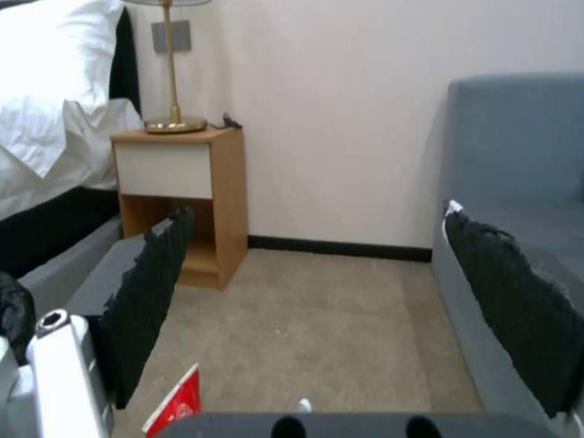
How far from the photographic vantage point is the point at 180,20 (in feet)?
4.216

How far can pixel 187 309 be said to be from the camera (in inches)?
41.82

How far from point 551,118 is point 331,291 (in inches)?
32.86

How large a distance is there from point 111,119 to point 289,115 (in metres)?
0.723

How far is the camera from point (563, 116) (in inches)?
36.80

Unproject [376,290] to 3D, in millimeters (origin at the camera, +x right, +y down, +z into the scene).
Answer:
(325, 206, 1147)

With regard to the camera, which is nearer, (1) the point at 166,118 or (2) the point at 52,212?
(2) the point at 52,212

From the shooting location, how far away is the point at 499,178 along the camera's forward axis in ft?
3.301

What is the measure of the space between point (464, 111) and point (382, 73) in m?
0.322

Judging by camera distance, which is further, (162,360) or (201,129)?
(201,129)

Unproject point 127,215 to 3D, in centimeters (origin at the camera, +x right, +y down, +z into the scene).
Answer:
(-63.6, -1.1, 115.3)

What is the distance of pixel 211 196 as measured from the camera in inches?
41.98

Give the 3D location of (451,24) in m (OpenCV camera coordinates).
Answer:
(0.589, -0.537, 1.094)

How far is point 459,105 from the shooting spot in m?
1.025

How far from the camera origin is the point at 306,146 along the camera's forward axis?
1298mm

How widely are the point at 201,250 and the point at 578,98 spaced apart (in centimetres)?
136.5

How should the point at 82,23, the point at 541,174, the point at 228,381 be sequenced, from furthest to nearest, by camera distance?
the point at 82,23, the point at 541,174, the point at 228,381

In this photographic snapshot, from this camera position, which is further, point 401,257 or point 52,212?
point 401,257

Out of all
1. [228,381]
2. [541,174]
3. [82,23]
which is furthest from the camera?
[82,23]

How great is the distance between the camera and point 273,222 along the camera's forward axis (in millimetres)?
1401

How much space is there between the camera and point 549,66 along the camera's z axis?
3.481 feet

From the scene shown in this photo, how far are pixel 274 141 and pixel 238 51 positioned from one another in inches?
12.65

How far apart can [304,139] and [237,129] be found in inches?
11.16
